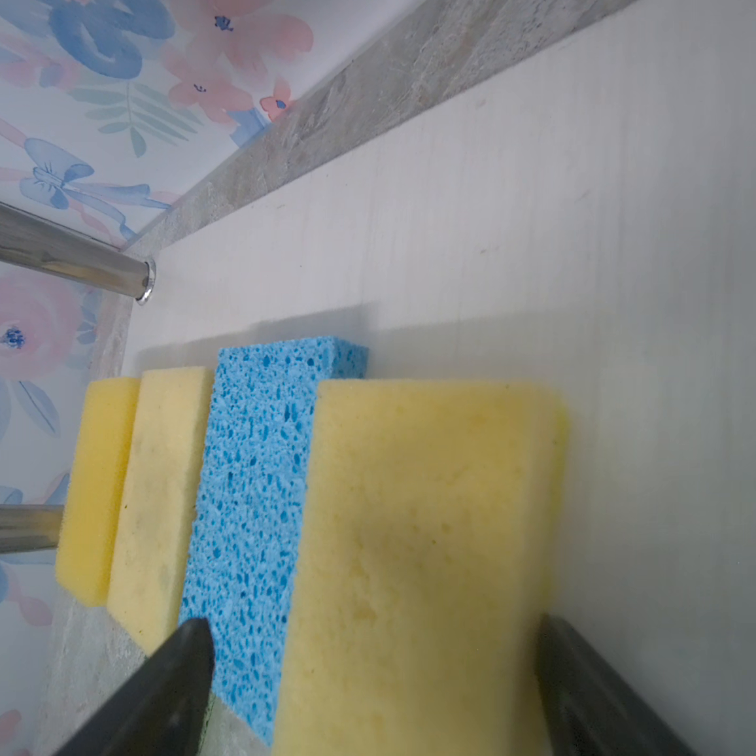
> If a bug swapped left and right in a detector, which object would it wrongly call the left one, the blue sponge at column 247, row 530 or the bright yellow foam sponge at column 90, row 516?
the blue sponge
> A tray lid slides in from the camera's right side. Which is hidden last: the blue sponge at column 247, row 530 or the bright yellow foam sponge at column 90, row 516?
the bright yellow foam sponge
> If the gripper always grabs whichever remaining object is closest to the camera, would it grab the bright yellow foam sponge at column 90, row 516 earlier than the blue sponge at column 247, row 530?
no
